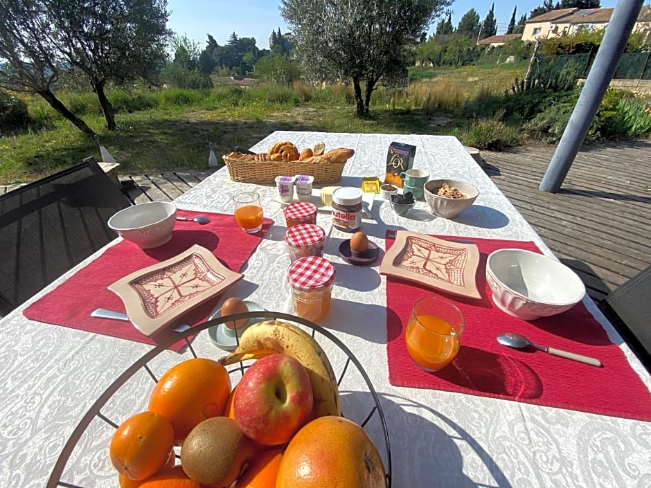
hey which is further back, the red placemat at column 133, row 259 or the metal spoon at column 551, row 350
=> red placemat
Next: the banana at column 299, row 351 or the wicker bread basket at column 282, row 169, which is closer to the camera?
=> banana
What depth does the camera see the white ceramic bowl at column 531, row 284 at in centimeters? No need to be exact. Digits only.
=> 56
